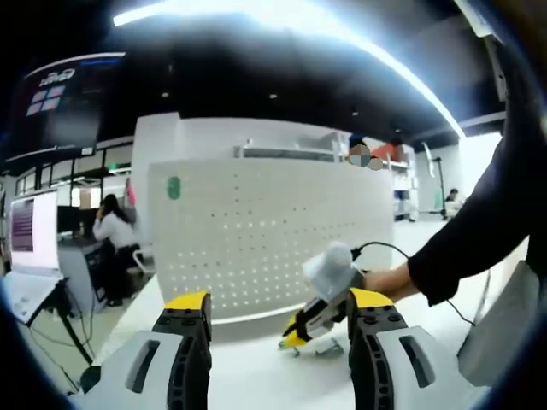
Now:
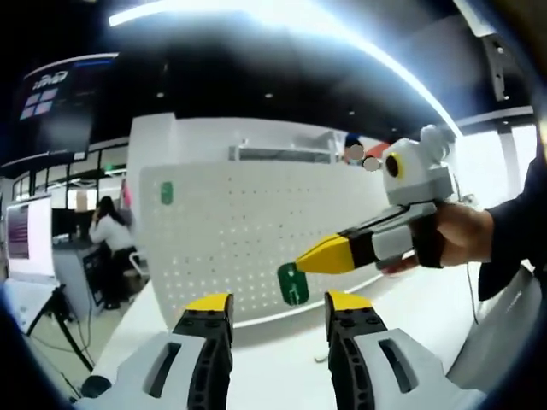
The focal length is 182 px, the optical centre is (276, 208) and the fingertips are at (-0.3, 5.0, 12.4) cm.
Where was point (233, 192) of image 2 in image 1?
[239, 188]
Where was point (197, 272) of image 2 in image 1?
[202, 265]
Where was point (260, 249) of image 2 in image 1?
[264, 244]
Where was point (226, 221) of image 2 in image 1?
[231, 217]
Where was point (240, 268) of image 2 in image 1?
[244, 262]
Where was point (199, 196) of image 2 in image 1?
[205, 192]
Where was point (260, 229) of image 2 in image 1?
[264, 224]
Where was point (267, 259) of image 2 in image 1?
[271, 254]
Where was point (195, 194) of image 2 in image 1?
[201, 189]
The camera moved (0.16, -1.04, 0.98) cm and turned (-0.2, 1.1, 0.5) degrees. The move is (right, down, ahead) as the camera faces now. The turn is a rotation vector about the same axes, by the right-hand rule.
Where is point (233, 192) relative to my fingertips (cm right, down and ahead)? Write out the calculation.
Same point in image 1: (239, 188)
Lens distortion: small
Without the rotation = (239, 188) rotated by (0.2, -1.1, -0.5) degrees = (235, 188)
Shift in y = 188 - 192 = -4 px, too small to triangulate
Depth by eye ≈ 35.6 cm
Right of the camera = (x - centre x) × depth / focal length = (233 - 276) × 35.6 / 182 = -8.4 cm
Down from the camera = (y - centre y) × depth / focal length = (192 - 208) × 35.6 / 182 = -3.1 cm
Offset = (right, down, depth) - fingertips = (-8.4, -3.1, 35.6) - (-0.3, 5.0, 12.4) = (-8.1, -8.1, 23.2) cm
Between the fingers? no
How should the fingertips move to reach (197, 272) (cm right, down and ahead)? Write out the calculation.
Same point in image 1: (202, 265)
Lens distortion: too large to triangulate
Depth by eye ≈ 32.7 cm
Right of the camera ≈ -15.9 cm
Down from the camera ≈ 12.8 cm
Offset = (right, down, depth) - fingertips = (-15.9, 12.8, 32.7) - (-0.3, 5.0, 12.4) = (-15.6, 7.8, 20.3) cm
Between the fingers? no
